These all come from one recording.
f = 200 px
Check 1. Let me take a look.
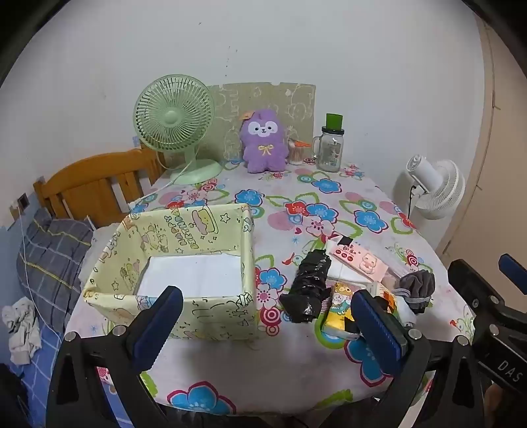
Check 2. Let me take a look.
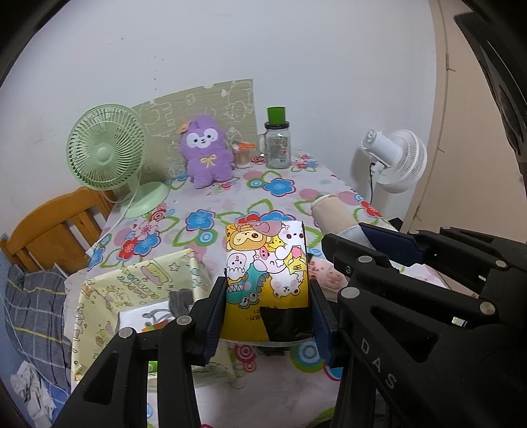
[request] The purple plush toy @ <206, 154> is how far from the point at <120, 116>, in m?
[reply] 0.267 metres
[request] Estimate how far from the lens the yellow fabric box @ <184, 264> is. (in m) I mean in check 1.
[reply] 0.308 metres
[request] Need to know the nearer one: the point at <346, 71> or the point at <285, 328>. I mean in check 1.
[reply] the point at <285, 328>
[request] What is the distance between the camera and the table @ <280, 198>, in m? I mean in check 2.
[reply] 0.486 metres
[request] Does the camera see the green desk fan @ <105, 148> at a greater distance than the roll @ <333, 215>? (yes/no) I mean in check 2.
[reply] yes
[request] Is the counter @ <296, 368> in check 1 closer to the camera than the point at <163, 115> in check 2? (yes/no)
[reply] yes
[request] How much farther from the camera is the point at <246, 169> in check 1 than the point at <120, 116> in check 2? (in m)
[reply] 0.333 metres
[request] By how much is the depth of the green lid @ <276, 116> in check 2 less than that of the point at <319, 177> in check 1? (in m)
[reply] 0.080 metres
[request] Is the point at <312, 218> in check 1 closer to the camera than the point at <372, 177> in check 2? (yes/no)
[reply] yes
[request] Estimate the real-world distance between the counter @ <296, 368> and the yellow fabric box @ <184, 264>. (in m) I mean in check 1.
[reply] 0.229 metres
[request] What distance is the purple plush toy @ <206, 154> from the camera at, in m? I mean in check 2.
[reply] 0.522 metres
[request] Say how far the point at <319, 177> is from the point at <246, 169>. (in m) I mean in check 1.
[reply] 0.237 metres
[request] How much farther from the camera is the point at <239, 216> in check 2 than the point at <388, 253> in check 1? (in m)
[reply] 0.116 metres
